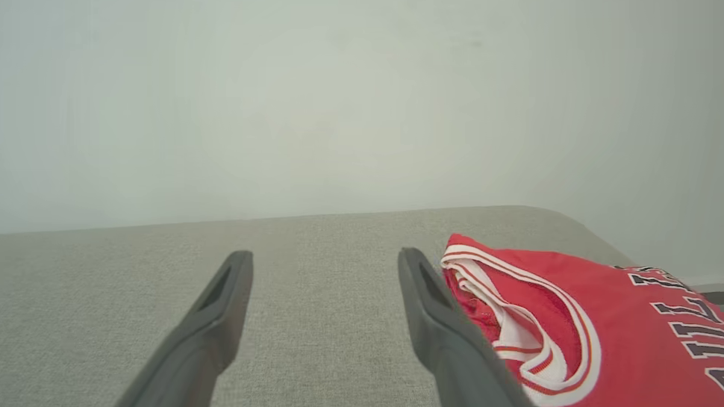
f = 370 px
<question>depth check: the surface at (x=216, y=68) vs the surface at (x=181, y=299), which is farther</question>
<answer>surface at (x=216, y=68)</answer>
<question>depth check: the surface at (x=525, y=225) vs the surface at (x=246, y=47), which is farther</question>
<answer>surface at (x=246, y=47)</answer>
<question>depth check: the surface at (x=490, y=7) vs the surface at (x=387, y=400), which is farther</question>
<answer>surface at (x=490, y=7)</answer>
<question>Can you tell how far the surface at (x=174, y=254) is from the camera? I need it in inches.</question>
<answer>15.3</answer>
